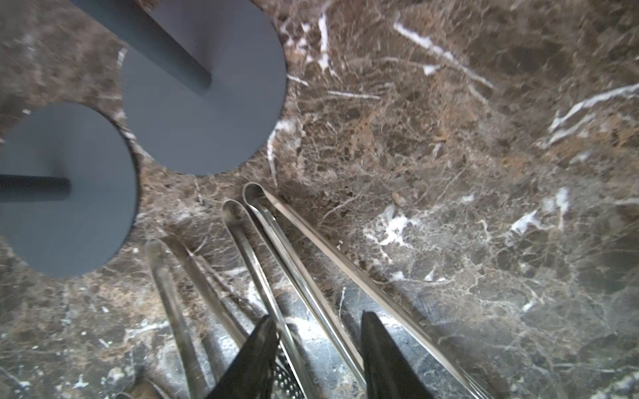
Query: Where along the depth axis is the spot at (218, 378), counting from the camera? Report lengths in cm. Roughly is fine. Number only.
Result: 18
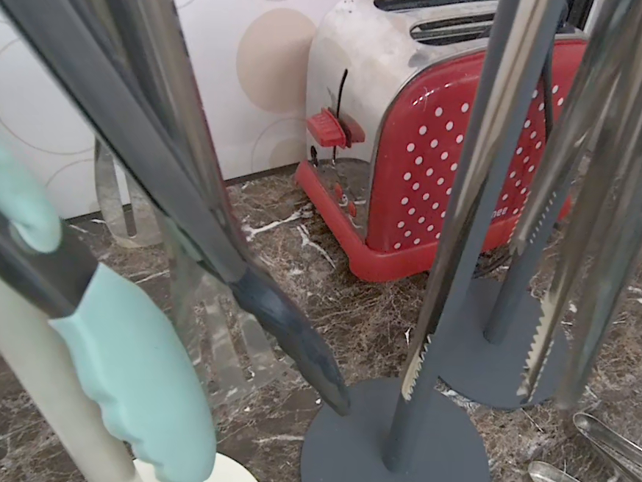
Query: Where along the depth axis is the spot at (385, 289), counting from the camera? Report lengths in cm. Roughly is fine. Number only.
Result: 48
